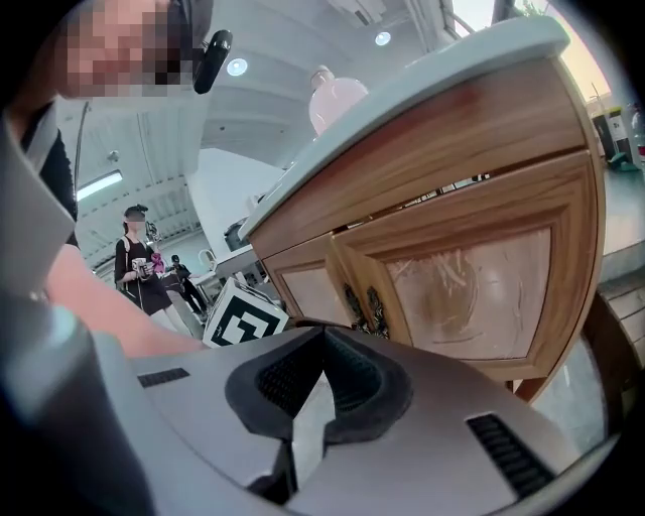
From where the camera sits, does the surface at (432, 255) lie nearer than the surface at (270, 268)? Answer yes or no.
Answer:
Yes
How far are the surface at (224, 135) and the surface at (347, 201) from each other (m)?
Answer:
8.188
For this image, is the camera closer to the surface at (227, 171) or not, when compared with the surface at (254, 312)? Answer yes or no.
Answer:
No
